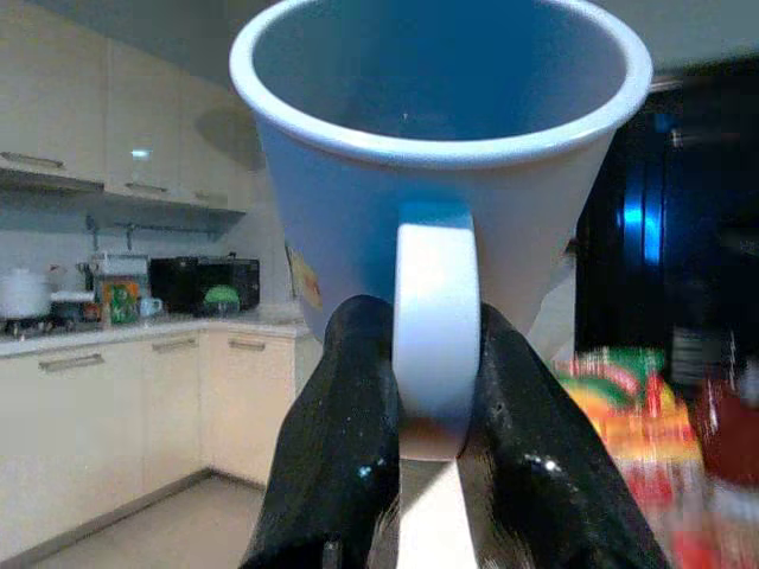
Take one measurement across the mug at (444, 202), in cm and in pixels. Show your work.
Real size ≈ 7.1 cm
Edge pixels: (248, 104), (558, 259)
Size in the image = sqrt((558 - 248)^2 + (259 - 104)^2) = 347 px
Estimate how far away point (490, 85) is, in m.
0.133
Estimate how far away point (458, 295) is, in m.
0.073
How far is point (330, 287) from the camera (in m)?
0.109
